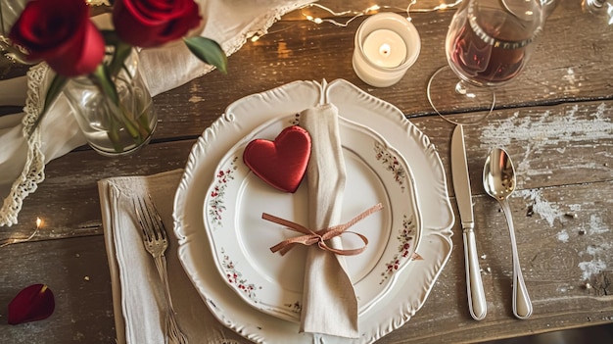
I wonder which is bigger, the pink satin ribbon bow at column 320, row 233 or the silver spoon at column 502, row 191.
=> silver spoon
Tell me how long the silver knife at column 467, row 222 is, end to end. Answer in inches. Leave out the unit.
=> 9.0
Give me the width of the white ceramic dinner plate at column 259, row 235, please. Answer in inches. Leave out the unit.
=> 9.4
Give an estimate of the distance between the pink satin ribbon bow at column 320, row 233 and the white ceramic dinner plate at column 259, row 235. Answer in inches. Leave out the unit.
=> 2.8
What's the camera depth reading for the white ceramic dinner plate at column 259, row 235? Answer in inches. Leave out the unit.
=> 39.9
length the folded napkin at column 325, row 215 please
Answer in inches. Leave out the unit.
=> 10.0
